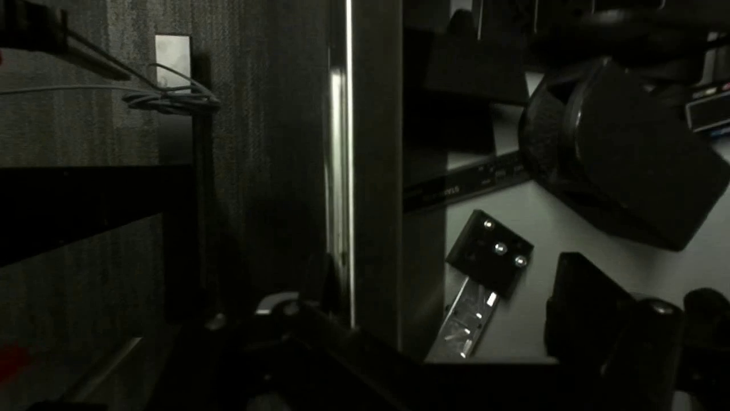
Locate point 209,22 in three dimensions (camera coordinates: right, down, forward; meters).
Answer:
(-0.368, -0.434, 0.980)

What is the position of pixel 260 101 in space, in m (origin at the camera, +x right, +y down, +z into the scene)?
(-0.258, -0.257, 1.017)

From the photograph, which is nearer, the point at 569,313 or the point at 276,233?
the point at 569,313

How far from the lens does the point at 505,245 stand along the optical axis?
20.8 centimetres

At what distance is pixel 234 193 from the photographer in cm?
102.9

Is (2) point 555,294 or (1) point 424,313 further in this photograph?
(1) point 424,313

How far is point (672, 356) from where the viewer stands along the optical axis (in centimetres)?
8.9

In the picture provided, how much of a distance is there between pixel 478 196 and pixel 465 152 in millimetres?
23

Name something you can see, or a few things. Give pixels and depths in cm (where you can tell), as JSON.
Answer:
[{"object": "pale floor", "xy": [519, 331], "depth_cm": 21.8}, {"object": "handle", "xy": [337, 143]}]

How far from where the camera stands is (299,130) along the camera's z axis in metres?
1.039

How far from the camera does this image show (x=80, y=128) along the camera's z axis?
96.8 cm

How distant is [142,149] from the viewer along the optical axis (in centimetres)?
98.9

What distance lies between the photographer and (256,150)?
1.027 metres

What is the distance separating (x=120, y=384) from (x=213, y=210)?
0.492m

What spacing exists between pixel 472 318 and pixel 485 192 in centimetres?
6.4

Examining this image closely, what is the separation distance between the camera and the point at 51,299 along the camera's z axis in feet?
3.287

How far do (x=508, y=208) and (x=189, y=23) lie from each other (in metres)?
1.001

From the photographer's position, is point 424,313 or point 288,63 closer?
point 424,313
